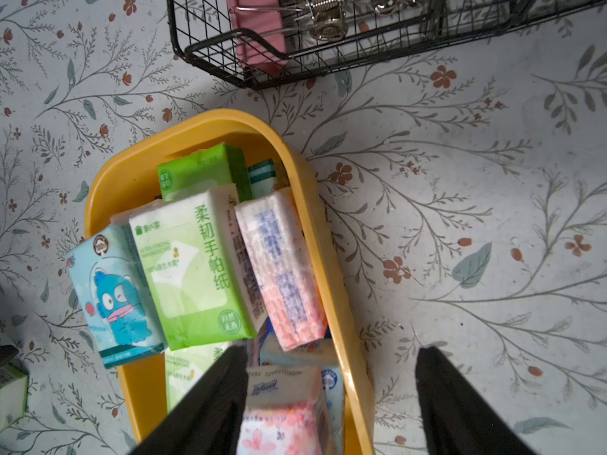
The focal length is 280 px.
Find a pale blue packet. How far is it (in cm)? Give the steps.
Pixel: (103, 263)
Edges: (94, 235), (134, 360)
Size in the image = √((134 − 94)² + (360 − 235)²) = 131 px
Real size ≈ 7.2 cm
Depth = focal length × real size ÷ size in the image = 280 × 7.2 ÷ 131 = 15.4 cm
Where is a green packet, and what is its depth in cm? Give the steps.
Pixel: (213, 167)
Edges: (160, 185), (246, 169)
Size in the image = √((246 − 160)² + (185 − 169)²) = 87 px
Real size ≈ 5.7 cm
Depth = focal length × real size ÷ size in the image = 280 × 5.7 ÷ 87 = 18.3 cm
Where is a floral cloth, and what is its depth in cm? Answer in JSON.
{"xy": [527, 165], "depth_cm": 17.9}
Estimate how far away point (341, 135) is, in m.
0.212
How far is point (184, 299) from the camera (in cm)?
14.8
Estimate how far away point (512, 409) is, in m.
0.189
